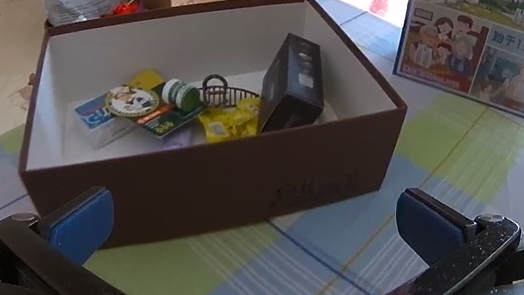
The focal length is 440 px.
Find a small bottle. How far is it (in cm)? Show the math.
Location: (181, 95)
Edge pixels: (164, 84), (200, 106)
Size in pixels = sqrt((200 - 164)^2 + (106 - 84)^2) = 42 px
Physical size ≈ 4.8 cm
Distance = focal length * physical size / size in pixels = 440 * 4.8 / 42 = 50.3 cm
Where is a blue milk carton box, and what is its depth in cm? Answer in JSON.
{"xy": [494, 0], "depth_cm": 48.2}
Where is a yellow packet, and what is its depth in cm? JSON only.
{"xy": [228, 124], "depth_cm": 50.0}
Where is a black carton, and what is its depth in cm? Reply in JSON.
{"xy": [295, 84], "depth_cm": 44.4}
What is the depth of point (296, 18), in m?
0.577
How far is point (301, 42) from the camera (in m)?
0.521
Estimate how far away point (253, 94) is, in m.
0.557
